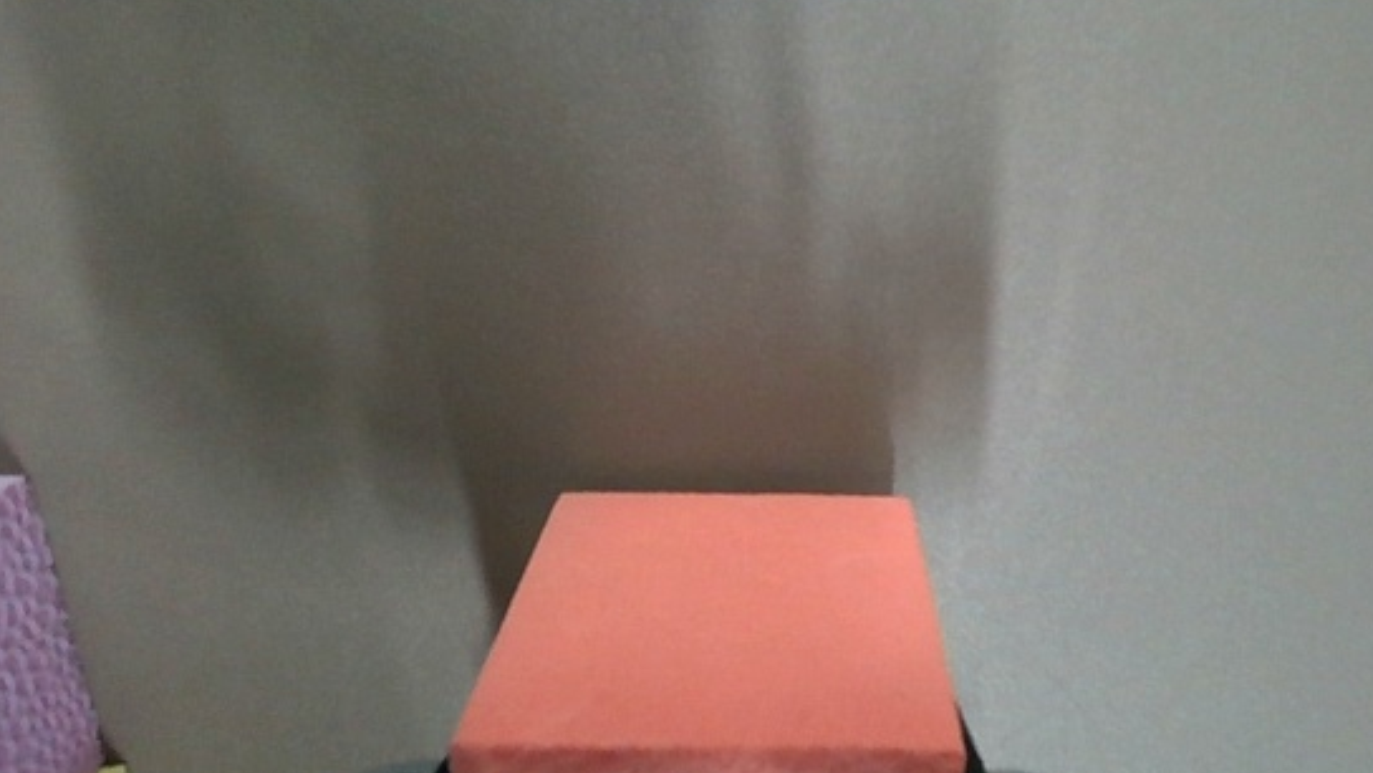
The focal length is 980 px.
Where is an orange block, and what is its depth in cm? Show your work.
Position in the image: (707, 751)
Opposite edges: (458, 732), (957, 732)
Apparent size = 957 - 458 = 499 px
Actual size ~ 5.9 cm
Distance = focal length * actual size / apparent size = 980 * 5.9 / 499 = 11.6 cm
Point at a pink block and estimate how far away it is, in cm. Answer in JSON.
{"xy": [39, 759], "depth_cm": 16.2}
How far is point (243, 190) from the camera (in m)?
0.15
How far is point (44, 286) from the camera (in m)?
0.15
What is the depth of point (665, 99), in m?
0.15
